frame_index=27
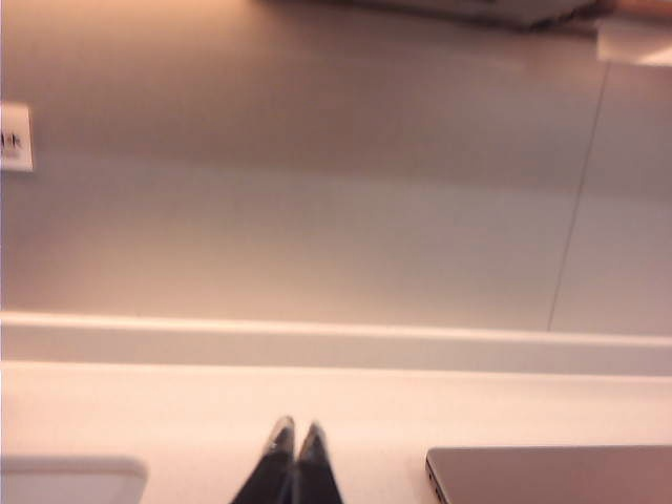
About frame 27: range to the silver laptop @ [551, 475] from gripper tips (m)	0.38
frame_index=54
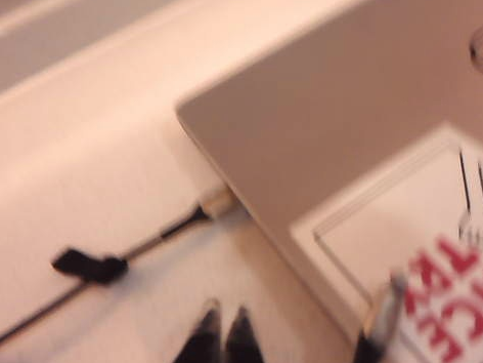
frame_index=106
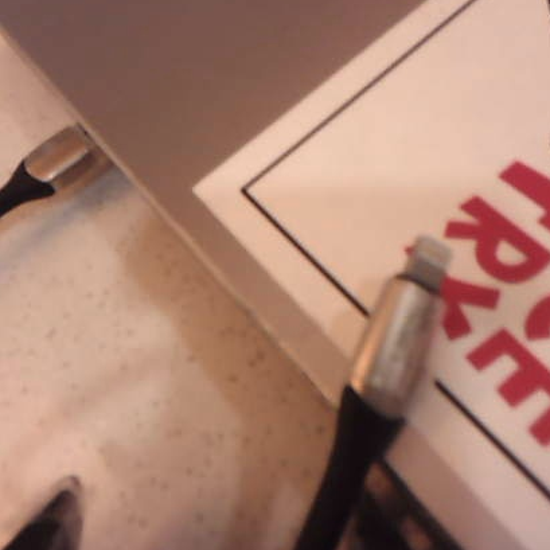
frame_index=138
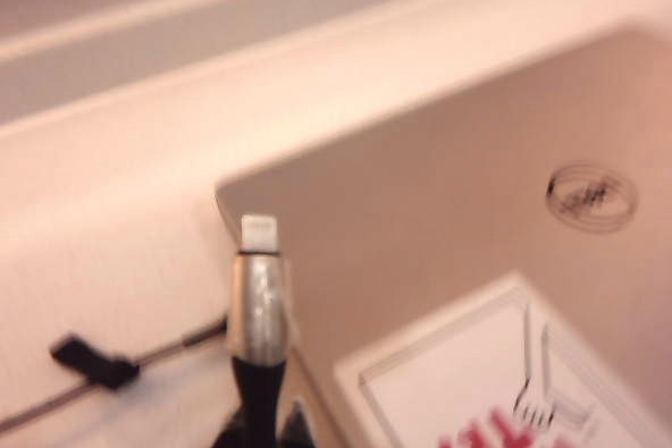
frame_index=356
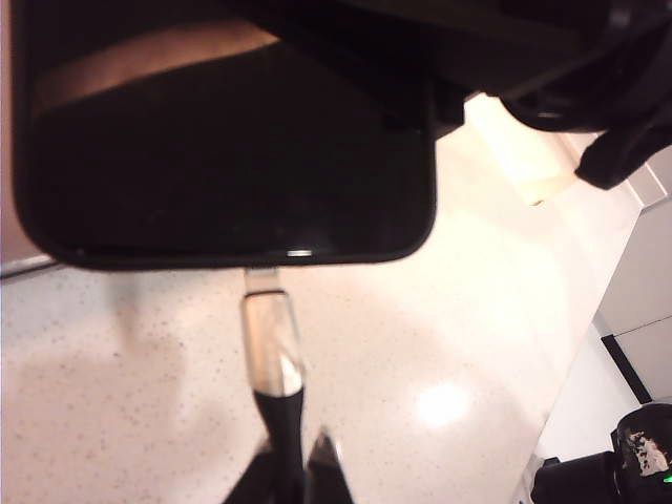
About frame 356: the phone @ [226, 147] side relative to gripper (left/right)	left
